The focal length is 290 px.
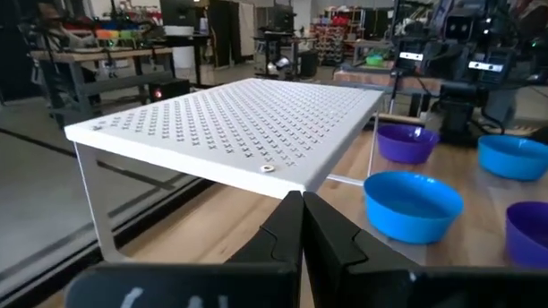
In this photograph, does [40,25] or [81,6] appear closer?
[40,25]

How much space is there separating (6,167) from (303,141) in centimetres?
285.7

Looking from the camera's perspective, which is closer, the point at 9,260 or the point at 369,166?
the point at 369,166

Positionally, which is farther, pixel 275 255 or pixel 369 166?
pixel 369 166

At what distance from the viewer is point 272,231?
7.2cm

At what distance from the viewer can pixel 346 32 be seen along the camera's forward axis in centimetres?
388.9

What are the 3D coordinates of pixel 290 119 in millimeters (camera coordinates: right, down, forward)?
(16, -33, 282)

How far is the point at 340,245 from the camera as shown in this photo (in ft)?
0.216

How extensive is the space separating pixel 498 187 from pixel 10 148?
3.377 meters

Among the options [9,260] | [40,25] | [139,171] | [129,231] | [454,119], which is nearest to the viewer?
[129,231]

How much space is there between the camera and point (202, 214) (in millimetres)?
396

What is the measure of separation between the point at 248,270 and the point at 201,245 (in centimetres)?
33.3

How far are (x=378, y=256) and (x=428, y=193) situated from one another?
1.315 ft

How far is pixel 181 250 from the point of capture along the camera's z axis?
33.4 centimetres

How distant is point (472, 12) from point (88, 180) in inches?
24.50

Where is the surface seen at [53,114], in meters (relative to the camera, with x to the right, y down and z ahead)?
(-2.407, -0.434, 3.183)

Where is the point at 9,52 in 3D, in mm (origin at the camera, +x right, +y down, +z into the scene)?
(-2799, -1075, 3109)

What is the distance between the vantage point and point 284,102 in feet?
1.114

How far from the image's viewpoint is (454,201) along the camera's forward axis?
0.366 m

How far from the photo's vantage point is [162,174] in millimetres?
2044

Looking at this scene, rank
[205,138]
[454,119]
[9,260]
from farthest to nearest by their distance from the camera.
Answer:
[9,260], [454,119], [205,138]

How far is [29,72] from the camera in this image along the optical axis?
10.750 feet

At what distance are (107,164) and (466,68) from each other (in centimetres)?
229.7
